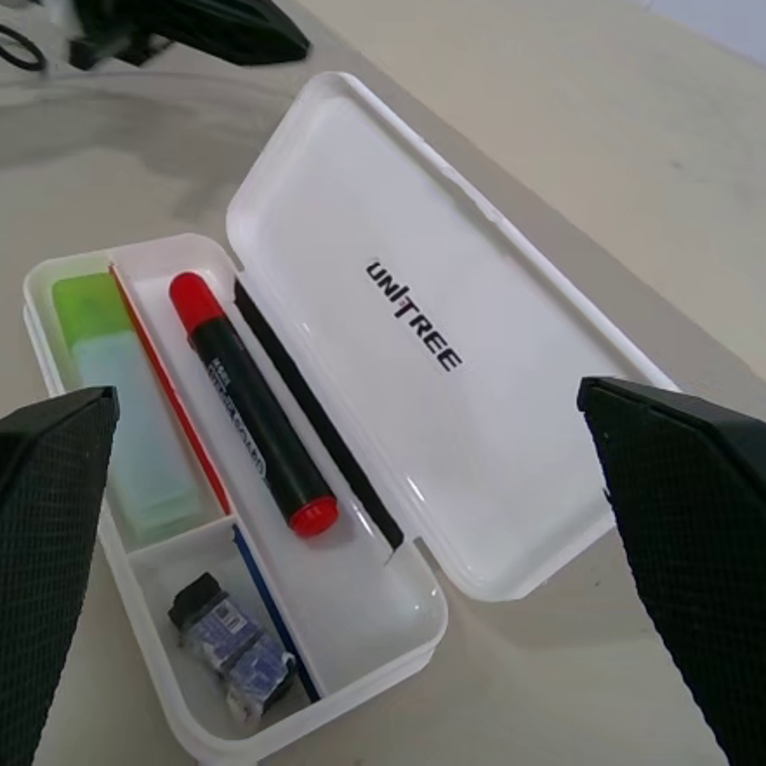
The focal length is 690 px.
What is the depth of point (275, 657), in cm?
20.5
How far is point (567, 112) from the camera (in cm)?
49.9
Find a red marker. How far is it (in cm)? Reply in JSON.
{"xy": [250, 422], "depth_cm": 25.5}
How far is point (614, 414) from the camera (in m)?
0.094
